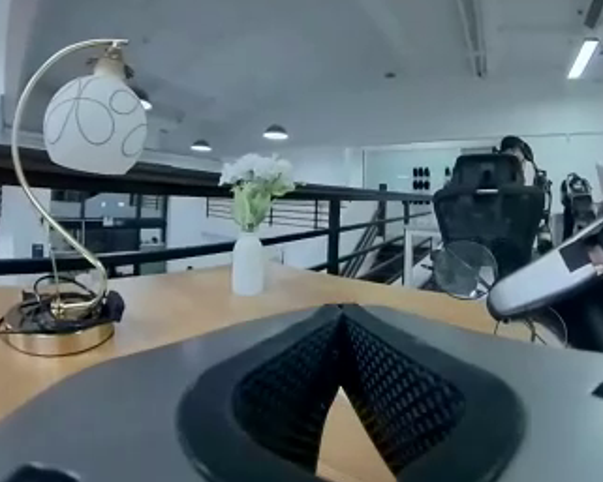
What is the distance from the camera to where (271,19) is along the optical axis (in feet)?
9.939

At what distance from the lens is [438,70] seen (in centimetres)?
409.7

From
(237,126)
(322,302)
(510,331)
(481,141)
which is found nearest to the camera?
(510,331)

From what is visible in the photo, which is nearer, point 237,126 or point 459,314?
point 459,314

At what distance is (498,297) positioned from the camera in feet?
0.594

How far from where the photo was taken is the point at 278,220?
6.523 meters

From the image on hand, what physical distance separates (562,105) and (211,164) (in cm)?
759.0

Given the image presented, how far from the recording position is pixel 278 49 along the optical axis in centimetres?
375.5

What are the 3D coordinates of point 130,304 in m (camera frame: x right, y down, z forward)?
(-0.296, 0.121, 0.479)

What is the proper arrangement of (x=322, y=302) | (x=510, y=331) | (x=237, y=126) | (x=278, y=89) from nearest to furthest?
(x=510, y=331) → (x=322, y=302) → (x=278, y=89) → (x=237, y=126)

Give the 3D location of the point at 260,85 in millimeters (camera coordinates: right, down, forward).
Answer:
(-871, -2963, 4930)

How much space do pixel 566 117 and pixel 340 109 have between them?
4.396 meters

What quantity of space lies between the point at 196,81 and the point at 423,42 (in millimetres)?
4198

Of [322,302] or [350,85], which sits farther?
[350,85]

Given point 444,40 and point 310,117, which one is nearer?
point 444,40

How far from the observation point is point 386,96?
4.886 metres

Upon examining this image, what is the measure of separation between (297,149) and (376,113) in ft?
6.087

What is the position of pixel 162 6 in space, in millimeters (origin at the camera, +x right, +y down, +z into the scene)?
(-1897, -2825, 2659)

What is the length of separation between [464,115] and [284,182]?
5369mm

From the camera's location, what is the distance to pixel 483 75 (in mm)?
3979

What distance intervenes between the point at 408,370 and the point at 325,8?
398.7cm

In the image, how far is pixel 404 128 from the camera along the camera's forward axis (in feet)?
16.171

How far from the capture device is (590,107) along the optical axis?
10.306 ft
